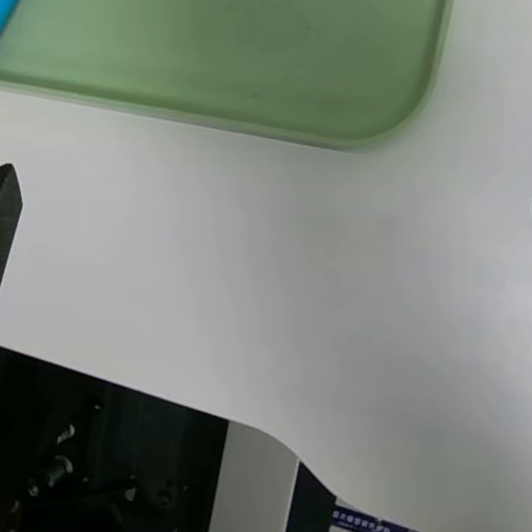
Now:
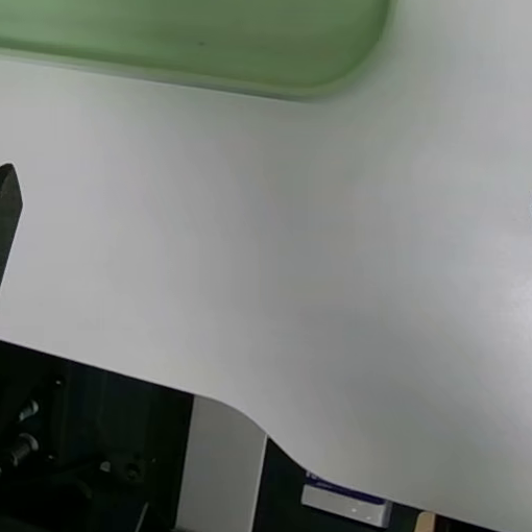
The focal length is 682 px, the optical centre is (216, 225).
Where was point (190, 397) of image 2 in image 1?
[224, 424]
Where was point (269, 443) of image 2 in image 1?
[301, 471]
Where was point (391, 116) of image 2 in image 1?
[429, 167]
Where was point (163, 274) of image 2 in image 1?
[209, 306]
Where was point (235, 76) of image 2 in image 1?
[285, 126]
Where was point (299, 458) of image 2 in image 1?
[326, 482]
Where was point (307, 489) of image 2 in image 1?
[336, 526]
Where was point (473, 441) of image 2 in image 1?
[500, 477]
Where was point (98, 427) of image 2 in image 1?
[132, 452]
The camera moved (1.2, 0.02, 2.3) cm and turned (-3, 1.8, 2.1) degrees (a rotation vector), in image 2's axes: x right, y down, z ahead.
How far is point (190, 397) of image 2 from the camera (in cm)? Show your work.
Same point in image 1: (224, 424)
Lens distortion: small
Without the rotation = (224, 424) rotated by (3, -1.8, -2.1) degrees = (209, 386)
Parallax in x = 209 - 190 = 19 px
Pixels from centre = 209 - 216 = -7 px
Depth = (focal length * move right - pixels from centre * move ahead) / parallax = (682 * 1.2 - (-7) * 2.3) / 19 = (818.4 - (-16.1)) / 19 = 834.5 / 19 = 43.9 cm
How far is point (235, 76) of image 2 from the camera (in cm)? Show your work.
Same point in image 1: (285, 126)
Lens distortion: small
Without the rotation = (285, 126) rotated by (3, -1.8, -2.1) degrees = (260, 87)
Parallax in x = 260 - 235 = 25 px
Pixels from centre = 260 - 216 = 44 px
Depth = (focal length * move right - pixels from centre * move ahead) / parallax = (682 * 1.2 - 44 * 2.3) / 25 = (818.4 - 101.2) / 25 = 717.2 / 25 = 28.7 cm
